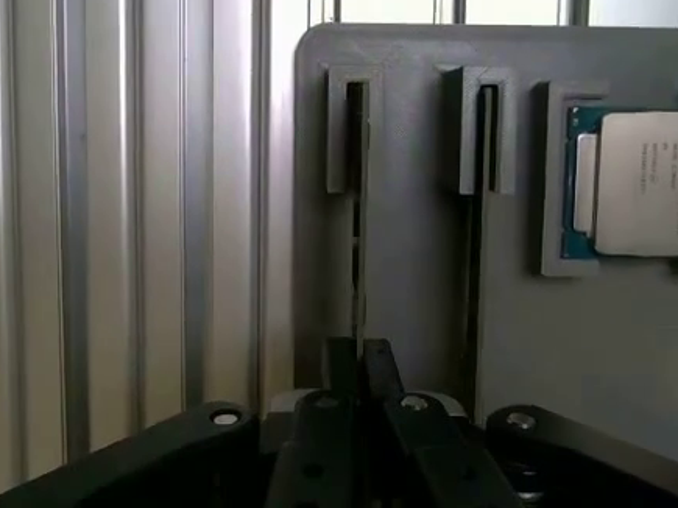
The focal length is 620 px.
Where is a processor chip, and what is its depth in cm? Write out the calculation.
Pixel: (661, 159)
Edge pixels: (658, 256), (664, 113)
Apparent size = √((664 - 658)² + (256 - 113)²) = 143 px
Real size ≈ 4.2 cm
Distance from the camera = focal length · real size / apparent size = 620 · 4.2 / 143 = 18.2 cm
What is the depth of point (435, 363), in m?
0.194
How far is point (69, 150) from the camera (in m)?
0.197
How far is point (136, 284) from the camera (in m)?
0.200
